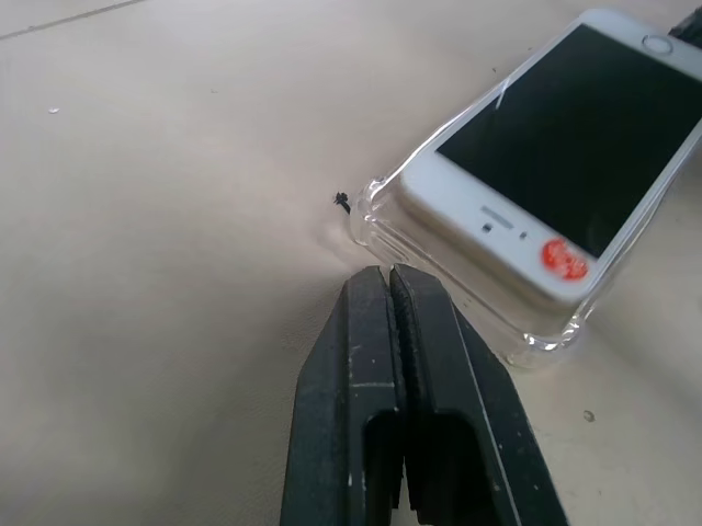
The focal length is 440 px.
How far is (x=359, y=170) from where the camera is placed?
12.3 centimetres

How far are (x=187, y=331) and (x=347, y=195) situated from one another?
5.4 cm

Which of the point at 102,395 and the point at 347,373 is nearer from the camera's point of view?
the point at 347,373

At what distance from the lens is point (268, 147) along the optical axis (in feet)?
0.409

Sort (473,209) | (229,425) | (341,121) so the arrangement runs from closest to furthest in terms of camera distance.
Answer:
(229,425)
(473,209)
(341,121)

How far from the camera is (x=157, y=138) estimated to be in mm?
122

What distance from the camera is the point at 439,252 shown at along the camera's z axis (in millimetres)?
108

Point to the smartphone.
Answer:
(570, 141)

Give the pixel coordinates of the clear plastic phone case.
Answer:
(377, 214)

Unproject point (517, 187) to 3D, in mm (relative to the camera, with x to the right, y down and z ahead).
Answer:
(43, -20, 111)

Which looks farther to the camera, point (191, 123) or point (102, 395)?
point (191, 123)

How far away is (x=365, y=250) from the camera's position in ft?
0.362

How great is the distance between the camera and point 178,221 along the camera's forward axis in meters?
0.107

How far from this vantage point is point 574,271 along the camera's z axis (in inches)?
3.90

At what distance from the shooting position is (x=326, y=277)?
0.344 ft

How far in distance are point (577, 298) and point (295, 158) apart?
8.1 centimetres

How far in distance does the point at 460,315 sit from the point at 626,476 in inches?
2.24

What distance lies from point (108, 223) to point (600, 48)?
16.1 centimetres

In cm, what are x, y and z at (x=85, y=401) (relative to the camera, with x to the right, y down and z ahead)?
(-5.2, 2.7, 8.4)
